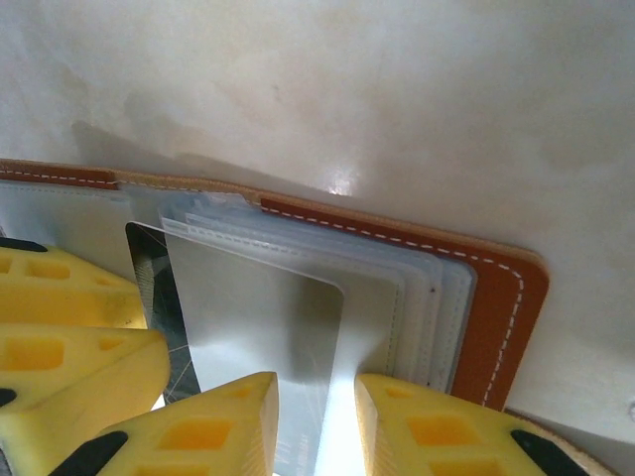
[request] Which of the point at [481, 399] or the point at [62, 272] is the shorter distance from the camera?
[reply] point at [481, 399]
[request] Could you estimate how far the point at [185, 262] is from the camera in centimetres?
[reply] 9.8
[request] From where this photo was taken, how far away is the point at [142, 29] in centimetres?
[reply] 8.2
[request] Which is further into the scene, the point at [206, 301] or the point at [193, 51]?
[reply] point at [206, 301]
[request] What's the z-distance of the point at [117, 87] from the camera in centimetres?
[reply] 9.4
